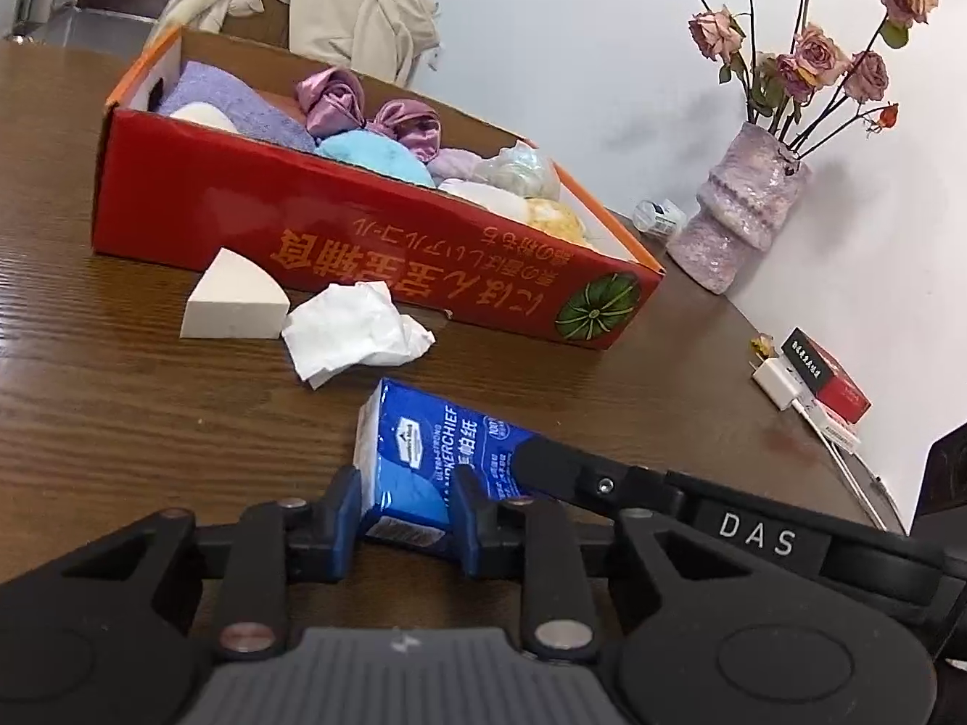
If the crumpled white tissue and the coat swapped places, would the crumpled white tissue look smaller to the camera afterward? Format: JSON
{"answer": "yes"}
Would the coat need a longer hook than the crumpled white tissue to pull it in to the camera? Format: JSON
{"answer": "yes"}
